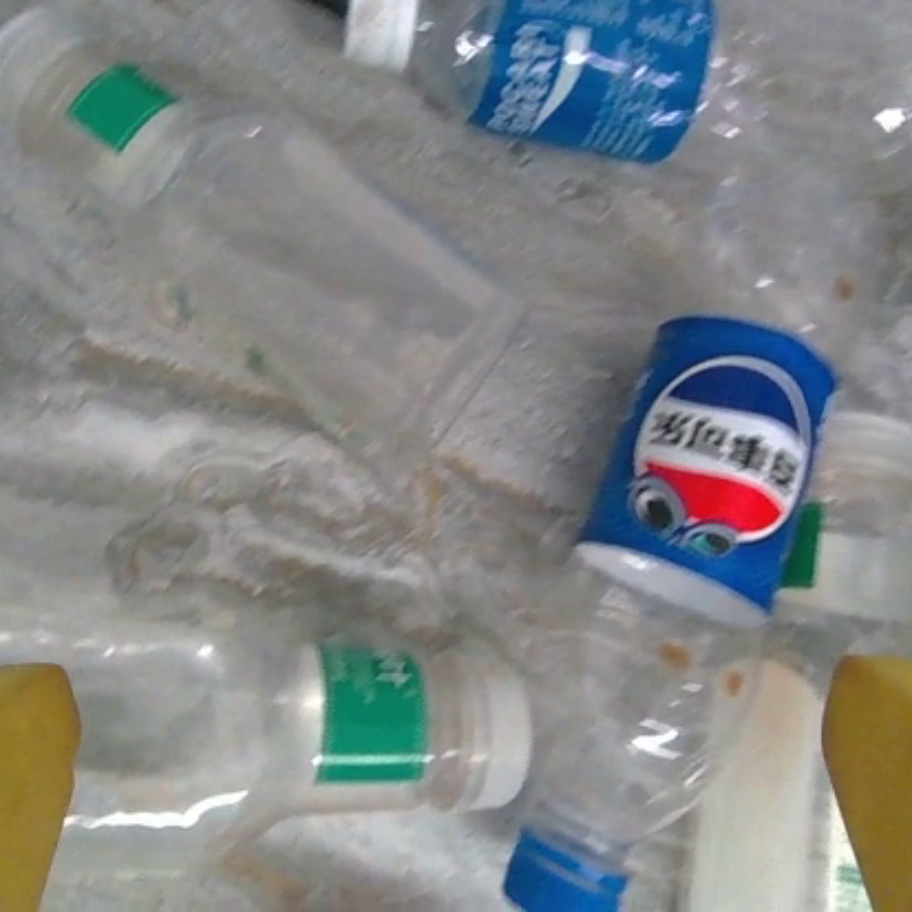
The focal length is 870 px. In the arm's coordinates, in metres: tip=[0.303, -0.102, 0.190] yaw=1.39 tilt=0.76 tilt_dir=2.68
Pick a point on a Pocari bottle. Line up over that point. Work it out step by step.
Pocari bottle: at (548, 40)
Going straight down, the gripper lands at: (313, 664)
Gap right in the image: about 0.061 m
Gap up in the image: about 0.177 m
Image right, in the arm's axes = (cos(yaw), sin(yaw)) = (cos(1.39), sin(1.39)) = (0.180, 0.984)
Image up, in the arm's axes = (-sin(yaw), cos(yaw)) = (-0.984, 0.180)
Move = gap right * image right + gap up * image up = 0.061 * (0.180, 0.984) + 0.177 * (-0.984, 0.180) = (-0.163, 0.092) m
New position = tip + move = (0.303, -0.102) + (-0.163, 0.092) = (0.140, -0.010) m
Length of the move = sqrt((-0.163)^2 + 0.092^2) = 0.187 m
Already lined up (within 0.02 m)? 0.187 >= 0.02, so no
